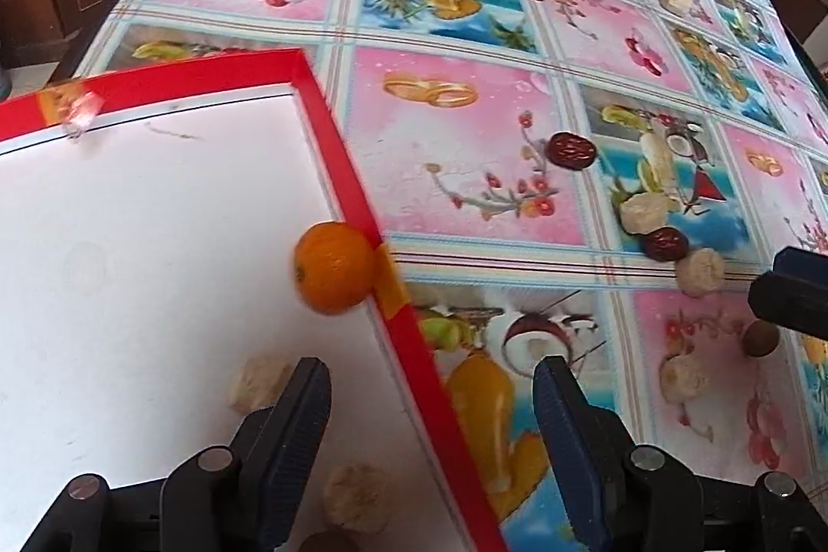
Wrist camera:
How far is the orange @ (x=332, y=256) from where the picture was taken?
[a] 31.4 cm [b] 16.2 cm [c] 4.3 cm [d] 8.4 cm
b

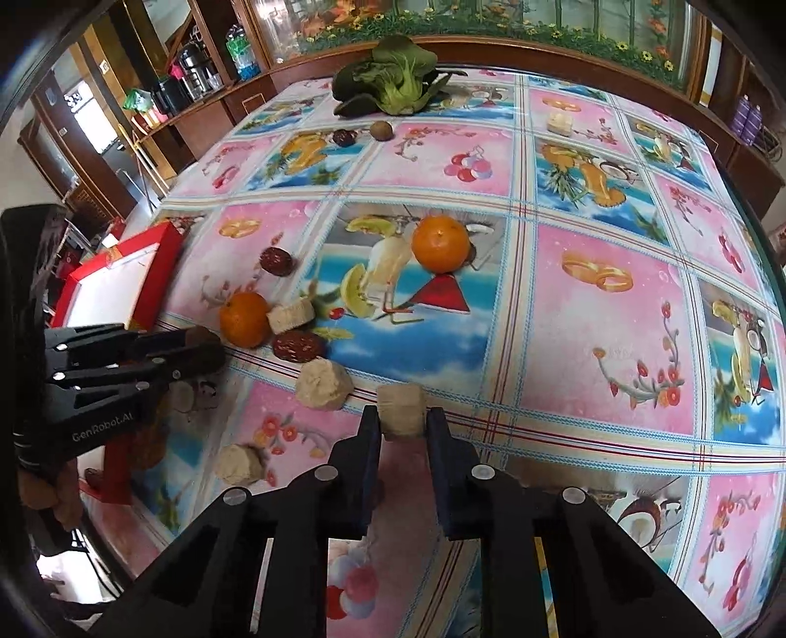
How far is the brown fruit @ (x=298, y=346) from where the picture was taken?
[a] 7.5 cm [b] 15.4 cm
b

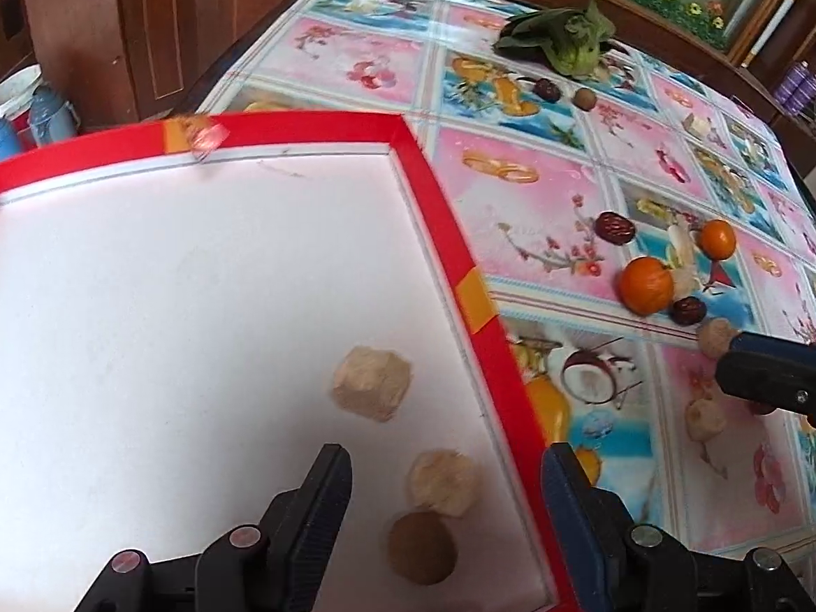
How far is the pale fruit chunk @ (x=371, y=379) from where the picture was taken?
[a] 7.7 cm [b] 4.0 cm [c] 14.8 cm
c

